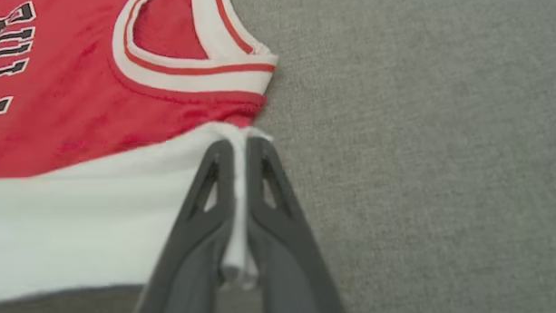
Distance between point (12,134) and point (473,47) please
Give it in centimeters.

22

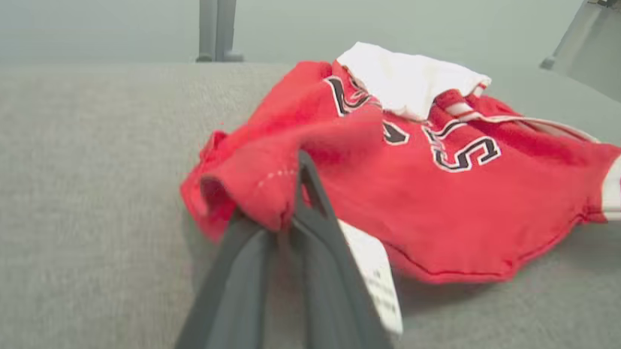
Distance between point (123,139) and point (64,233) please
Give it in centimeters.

7

